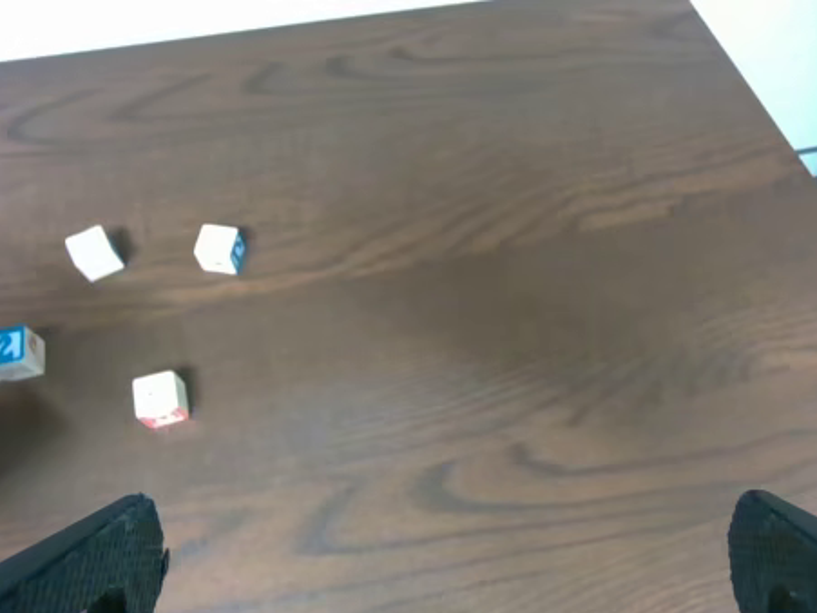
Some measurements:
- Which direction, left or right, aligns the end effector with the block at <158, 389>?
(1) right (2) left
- (2)
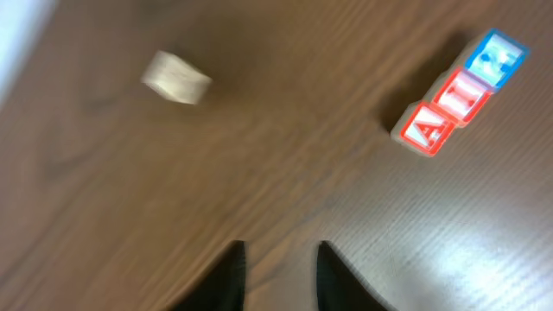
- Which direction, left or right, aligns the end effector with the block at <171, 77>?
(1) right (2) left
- (2)
